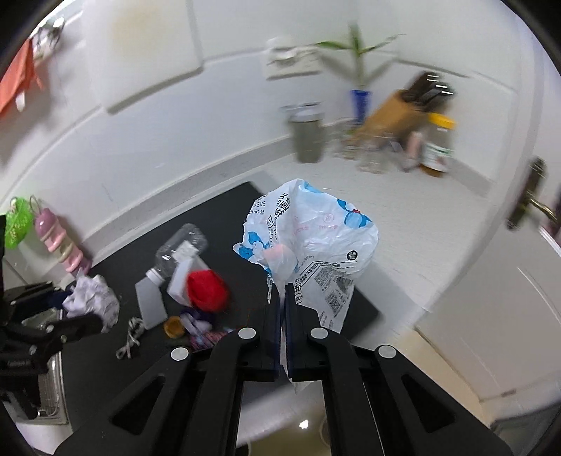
- Need depth of the point at <195, 125> from the camera. [m] Number only.
= 0.435
- Can you tell me whether the point at <400, 272> or the point at <198, 102> is closer to the camera?
= point at <400, 272>
- Tell me the distance from the viewpoint to the point at <375, 187>. [m] Number only.
= 0.468
- In this picture, how far from the camera is the point at <241, 113> in m? Number only.
= 0.476
- Estimate depth: the point at <207, 211>. [m] Number only.
= 0.481
